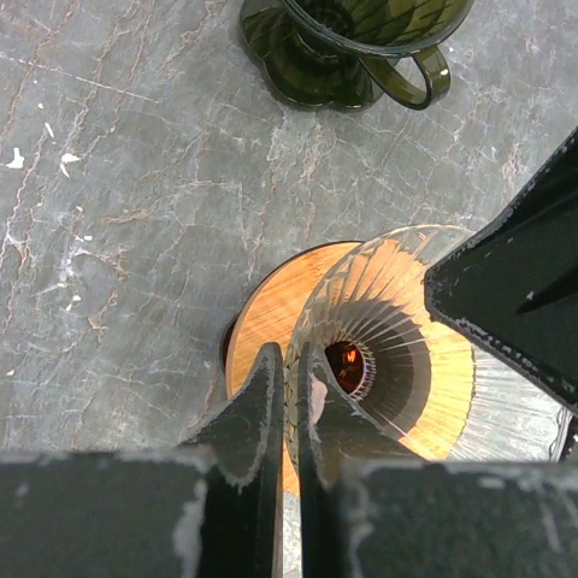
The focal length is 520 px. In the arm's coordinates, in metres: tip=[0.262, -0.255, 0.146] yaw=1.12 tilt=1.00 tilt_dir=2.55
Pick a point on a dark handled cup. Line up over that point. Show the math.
Dark handled cup: at (307, 27)
Spot straight below the gripper: (243, 350)
Error right in the picture ~ 0.019 m
Error up in the picture ~ 0.137 m
Picture right, in the arm's axes = (cos(yaw), sin(yaw)) = (cos(1.12), sin(1.12)) = (0.436, 0.900)
Picture up, in the arm's axes = (-sin(yaw), cos(yaw)) = (-0.900, 0.436)
Move = error right * picture right + error up * picture up = 0.019 * (0.436, 0.900) + 0.137 * (-0.900, 0.436) = (-0.115, 0.077) m
Target = tip + move = (0.262, -0.255) + (-0.115, 0.077) = (0.147, -0.178) m
Distance to move = sqrt((-0.115)**2 + 0.077**2) = 0.138 m
Lined up before moving (within 0.02 m)? 0.138 >= 0.02, so no
